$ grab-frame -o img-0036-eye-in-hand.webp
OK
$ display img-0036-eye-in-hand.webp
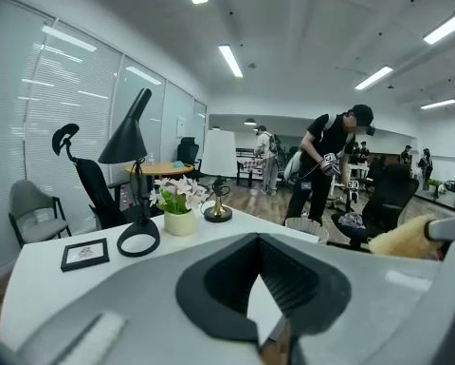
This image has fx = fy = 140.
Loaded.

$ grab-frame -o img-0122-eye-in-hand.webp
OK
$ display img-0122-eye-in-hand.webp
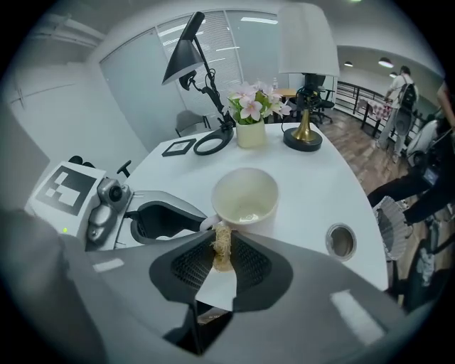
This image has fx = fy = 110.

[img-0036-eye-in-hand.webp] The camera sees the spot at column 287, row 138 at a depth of 4.0 m.
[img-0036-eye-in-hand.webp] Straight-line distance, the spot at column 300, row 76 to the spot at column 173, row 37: 3.3 m.
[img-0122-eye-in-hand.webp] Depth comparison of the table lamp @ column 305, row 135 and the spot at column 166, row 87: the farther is the spot at column 166, row 87.
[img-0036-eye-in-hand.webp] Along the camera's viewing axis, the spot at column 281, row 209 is 2.5 m out.
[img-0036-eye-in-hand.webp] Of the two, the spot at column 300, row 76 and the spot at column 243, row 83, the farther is the spot at column 243, row 83.
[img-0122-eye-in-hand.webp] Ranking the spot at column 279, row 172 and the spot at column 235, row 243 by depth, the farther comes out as the spot at column 279, row 172.
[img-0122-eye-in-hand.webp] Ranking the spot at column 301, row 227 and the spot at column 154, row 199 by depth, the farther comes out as the spot at column 301, row 227.
